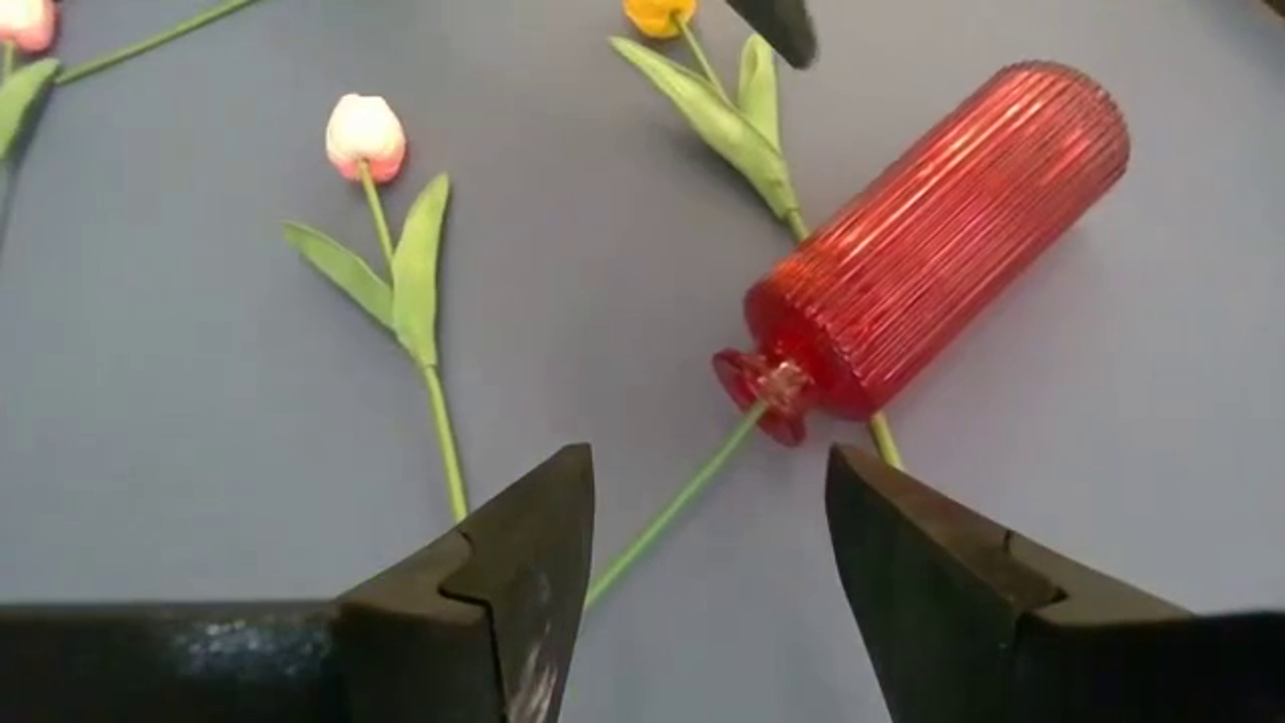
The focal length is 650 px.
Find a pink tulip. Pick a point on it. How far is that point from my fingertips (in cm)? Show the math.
Where the fingertips would meet: at (714, 474), depth ≈ 10.9 cm
Pink tulip: at (364, 129), depth ≈ 29.1 cm
Ahead = object depth − fingertip depth = 29.1 − 10.9 = 18.2 cm
Right of the fingertips ≈ -14.1 cm
Down from the fingertips ≈ -12.4 cm
Straight-line distance = √(ahead² + right² + down²) = √(18.2² + (-14.1)² + (-12.4)²) = 26.1 cm
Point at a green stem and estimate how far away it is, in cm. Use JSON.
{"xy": [87, 71], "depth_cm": 41.8}
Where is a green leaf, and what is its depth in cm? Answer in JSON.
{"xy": [416, 252], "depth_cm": 26.6}
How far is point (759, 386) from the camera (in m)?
0.178
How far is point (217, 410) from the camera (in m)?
0.269
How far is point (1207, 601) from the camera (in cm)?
16.5
